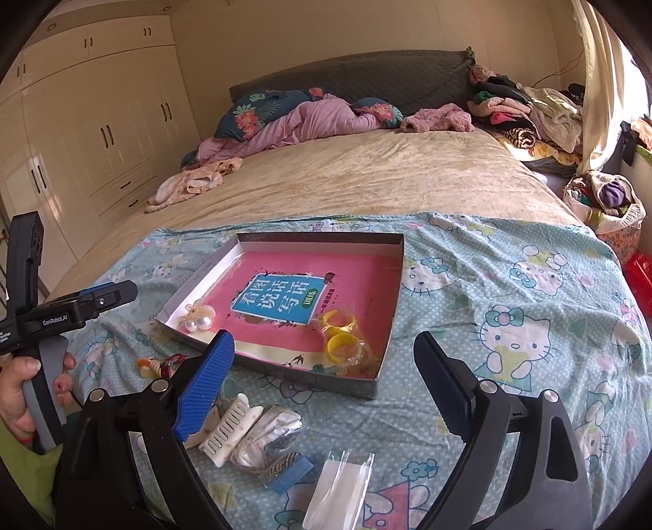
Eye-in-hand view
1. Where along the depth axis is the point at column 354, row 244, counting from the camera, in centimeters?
approx. 37.9 cm
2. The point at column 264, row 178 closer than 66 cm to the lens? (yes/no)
no
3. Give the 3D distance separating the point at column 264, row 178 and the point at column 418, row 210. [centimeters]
approx. 61.4 cm
